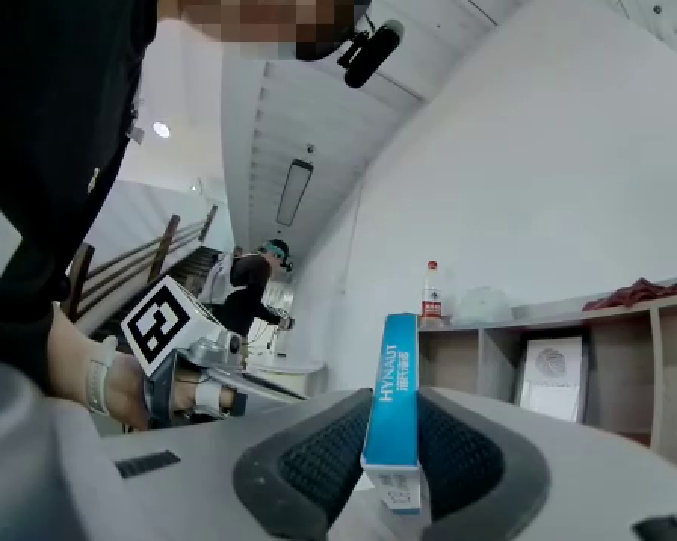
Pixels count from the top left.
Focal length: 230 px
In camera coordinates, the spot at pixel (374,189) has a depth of 187.3 centimetres.
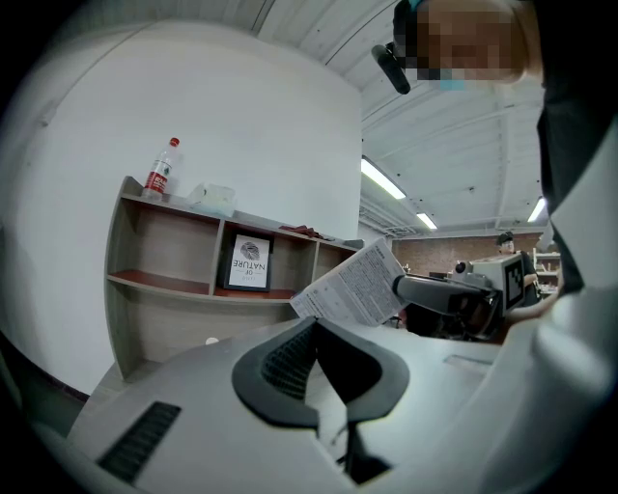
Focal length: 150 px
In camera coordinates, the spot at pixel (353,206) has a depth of 83.5 centimetres.
